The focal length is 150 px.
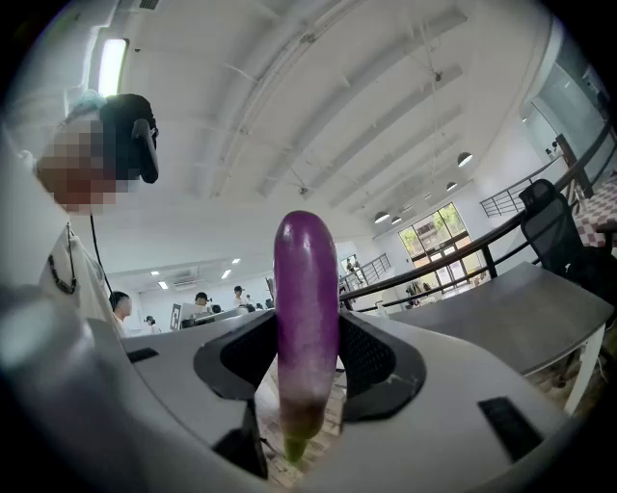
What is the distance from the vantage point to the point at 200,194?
2.508 meters

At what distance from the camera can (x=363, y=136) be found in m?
3.012

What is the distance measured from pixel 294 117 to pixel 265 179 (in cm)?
153.5

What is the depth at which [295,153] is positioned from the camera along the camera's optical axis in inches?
105.71

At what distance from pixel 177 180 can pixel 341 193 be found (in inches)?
194.93

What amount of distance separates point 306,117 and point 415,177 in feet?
18.835

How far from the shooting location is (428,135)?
9.926ft

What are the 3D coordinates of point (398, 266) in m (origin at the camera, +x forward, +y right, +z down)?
(7.566, 5.116, 1.282)

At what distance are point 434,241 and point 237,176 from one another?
368.22 inches

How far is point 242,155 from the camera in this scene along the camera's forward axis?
7.585 ft

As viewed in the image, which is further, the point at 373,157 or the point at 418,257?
the point at 418,257

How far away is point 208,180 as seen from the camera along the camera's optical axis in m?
2.228

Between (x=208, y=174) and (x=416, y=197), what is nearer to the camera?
(x=208, y=174)

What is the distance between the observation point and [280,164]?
9.587ft

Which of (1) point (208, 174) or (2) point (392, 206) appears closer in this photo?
(1) point (208, 174)

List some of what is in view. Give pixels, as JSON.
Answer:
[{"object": "eggplant", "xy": [307, 308]}]

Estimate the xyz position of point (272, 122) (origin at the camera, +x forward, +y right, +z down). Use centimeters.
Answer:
(196.0, -59.9, -198.5)

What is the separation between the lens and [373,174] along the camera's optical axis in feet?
14.563
